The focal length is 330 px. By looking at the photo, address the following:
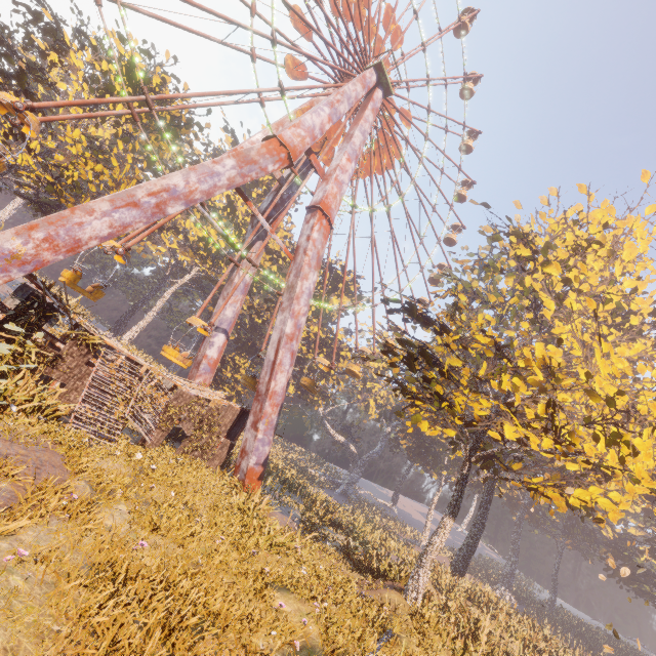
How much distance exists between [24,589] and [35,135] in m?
15.5

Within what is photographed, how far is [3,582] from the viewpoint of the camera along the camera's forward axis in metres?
4.75

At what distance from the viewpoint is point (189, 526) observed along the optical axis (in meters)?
10.5

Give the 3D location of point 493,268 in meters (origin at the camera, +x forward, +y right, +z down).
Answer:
(15.47, 7.81, -2.83)

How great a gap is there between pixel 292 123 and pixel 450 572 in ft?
101

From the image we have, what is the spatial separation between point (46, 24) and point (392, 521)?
6456cm

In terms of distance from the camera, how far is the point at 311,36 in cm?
2184

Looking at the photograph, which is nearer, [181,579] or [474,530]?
[181,579]

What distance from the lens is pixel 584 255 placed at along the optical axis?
47.9 ft

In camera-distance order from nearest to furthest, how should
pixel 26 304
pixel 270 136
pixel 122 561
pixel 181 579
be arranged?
pixel 122 561, pixel 181 579, pixel 26 304, pixel 270 136

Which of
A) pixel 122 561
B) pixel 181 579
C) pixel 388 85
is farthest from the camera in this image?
pixel 388 85

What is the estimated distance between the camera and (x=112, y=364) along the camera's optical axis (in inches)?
528

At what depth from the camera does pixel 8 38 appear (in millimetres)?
17922

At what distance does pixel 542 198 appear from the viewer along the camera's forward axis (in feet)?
51.9

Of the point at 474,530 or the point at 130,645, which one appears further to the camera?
the point at 474,530

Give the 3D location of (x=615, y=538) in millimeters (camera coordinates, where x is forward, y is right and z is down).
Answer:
(44125, 38678, 28337)

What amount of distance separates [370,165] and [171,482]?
2432cm

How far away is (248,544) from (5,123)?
23.7m

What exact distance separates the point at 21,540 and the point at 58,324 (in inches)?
1214

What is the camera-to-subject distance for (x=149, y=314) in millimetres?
51000

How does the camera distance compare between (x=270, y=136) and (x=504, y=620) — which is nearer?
(x=270, y=136)

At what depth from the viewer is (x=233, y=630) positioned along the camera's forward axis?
23.0 ft

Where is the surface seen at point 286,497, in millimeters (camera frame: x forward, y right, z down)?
(25266, -3198, 13067)
